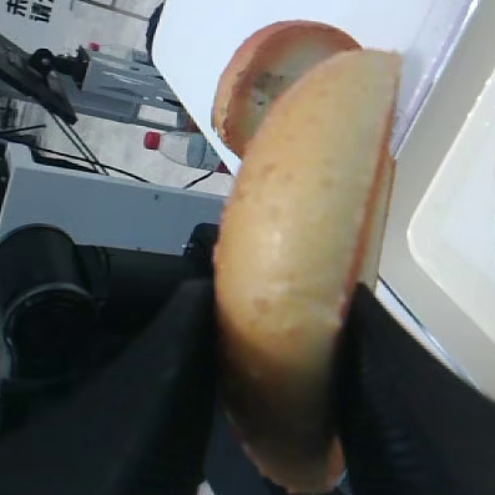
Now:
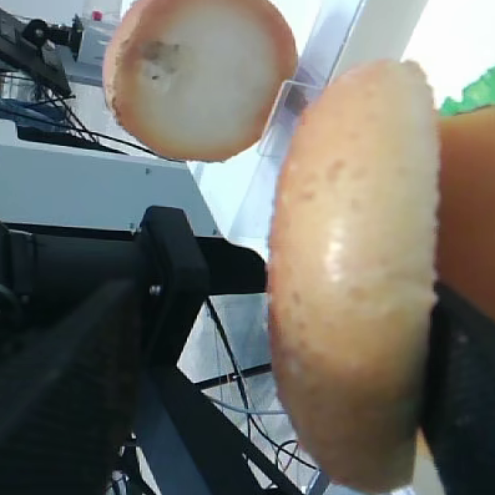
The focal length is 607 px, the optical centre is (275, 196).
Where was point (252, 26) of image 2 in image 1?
hidden
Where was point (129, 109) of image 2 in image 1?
[236, 129]
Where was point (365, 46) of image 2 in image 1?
[451, 81]
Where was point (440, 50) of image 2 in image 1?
out of view
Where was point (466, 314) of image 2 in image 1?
on the gripper
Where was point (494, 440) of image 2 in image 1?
on the gripper
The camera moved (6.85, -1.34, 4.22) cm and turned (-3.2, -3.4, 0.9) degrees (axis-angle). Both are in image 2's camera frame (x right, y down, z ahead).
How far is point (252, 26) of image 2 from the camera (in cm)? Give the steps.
Same point in image 1: hidden, so can't triangulate
Estimated depth ≈ 29.5 cm
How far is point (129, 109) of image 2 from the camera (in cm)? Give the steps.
Same point in image 1: (236, 129)
Lens distortion: small
Corrected for the turn = (236, 129) rotated by (3.2, 3.4, -0.9) degrees = (271, 95)
Parallax in x = 271 - 129 = 142 px
Pixels from centre = 271 - 275 = -4 px
Depth = (focal length × move right - pixels from centre × move ahead) / parallax = (607 × 6.85 - (-4) × 4.22) / 142 = (4157.95 - (-16.88)) / 142 = 4174.83 / 142 = 29.4 cm
